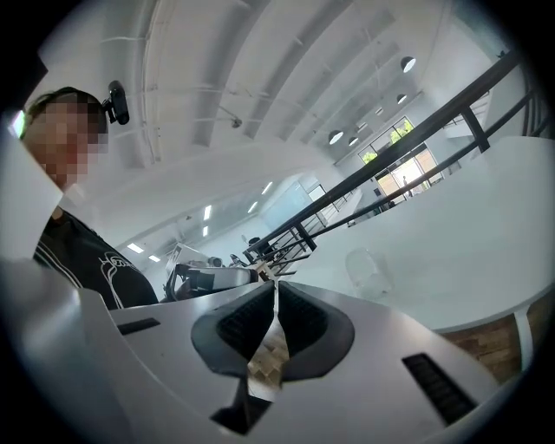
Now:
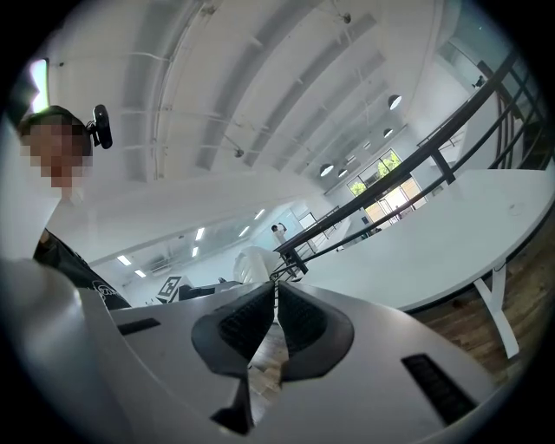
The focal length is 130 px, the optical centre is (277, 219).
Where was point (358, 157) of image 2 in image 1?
[370, 124]
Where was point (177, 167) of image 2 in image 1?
[174, 148]
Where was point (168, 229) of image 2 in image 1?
[171, 212]
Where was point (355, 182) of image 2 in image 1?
[367, 152]
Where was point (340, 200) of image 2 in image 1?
[351, 171]
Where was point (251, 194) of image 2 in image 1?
[254, 168]
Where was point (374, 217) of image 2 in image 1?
[387, 189]
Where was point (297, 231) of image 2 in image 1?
[306, 205]
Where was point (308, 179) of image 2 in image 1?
[316, 149]
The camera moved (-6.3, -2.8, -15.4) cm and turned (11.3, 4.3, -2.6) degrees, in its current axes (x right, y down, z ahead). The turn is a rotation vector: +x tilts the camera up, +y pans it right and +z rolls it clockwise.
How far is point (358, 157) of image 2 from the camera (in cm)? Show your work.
Match in image 1: (370, 124)
Lens distortion: too large to triangulate
Estimated depth ≈ 577.4 cm
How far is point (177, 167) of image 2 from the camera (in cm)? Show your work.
Match in image 1: (174, 148)
Lens distortion: too large to triangulate
Estimated depth ≈ 258.8 cm
